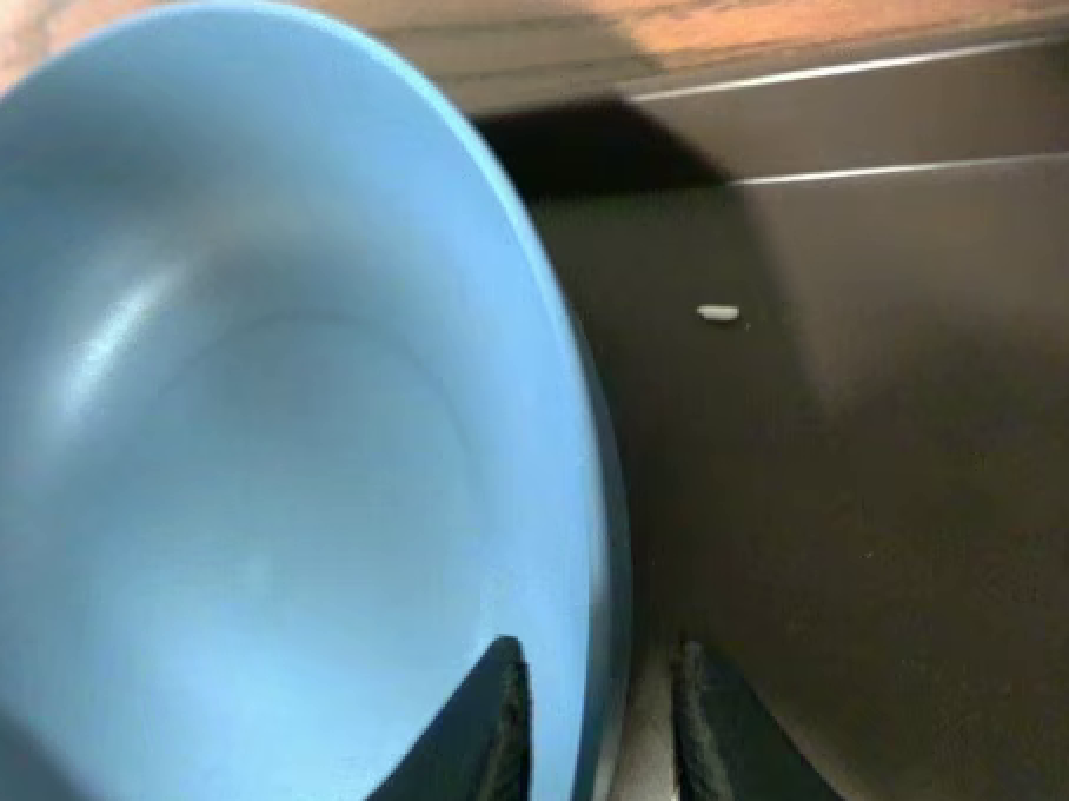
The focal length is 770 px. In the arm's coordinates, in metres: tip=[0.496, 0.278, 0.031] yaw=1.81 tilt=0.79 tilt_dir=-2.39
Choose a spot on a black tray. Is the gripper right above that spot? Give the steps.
Black tray: pixel (987, 462)
Going straight down, the gripper lands at: (680, 677)
Gap right in the image ≈ 0.049 m
Gap up in the image ≈ 0.031 m
Image right, in the arm's axes = (cos(yaw), sin(yaw)) = (cos(1.81), sin(1.81)) = (-0.237, 0.972)
Image up, in the arm's axes = (-sin(yaw), cos(yaw)) = (-0.972, -0.237)
Move = gap right * image right + gap up * image up = 0.049 * (-0.237, 0.972) + 0.031 * (-0.972, -0.237) = (-0.042, 0.040) m
New position = tip + move = (0.496, 0.278) + (-0.042, 0.040) = (0.454, 0.318) m
Distance to move = sqrt((-0.042)^2 + 0.040^2) = 0.058 m
Lined up (within 0.02 m)? 0.058 >= 0.02, so no
